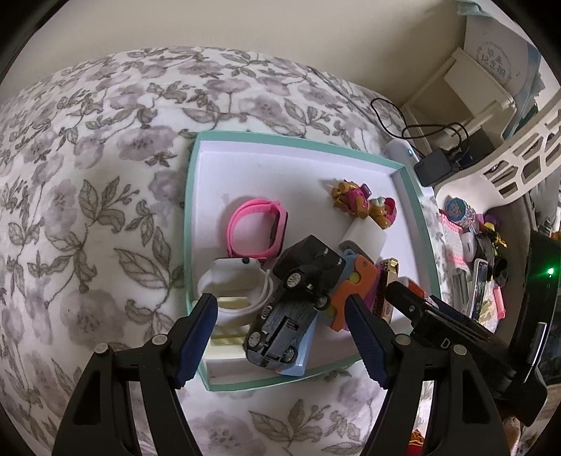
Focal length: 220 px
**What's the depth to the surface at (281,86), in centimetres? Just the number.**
28.9

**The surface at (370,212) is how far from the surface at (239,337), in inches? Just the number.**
7.2

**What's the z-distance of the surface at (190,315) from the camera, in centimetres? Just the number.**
8.9

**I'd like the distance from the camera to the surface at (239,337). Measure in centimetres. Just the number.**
14.3

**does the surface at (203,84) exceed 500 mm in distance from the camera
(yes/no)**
No

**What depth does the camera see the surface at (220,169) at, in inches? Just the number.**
8.2

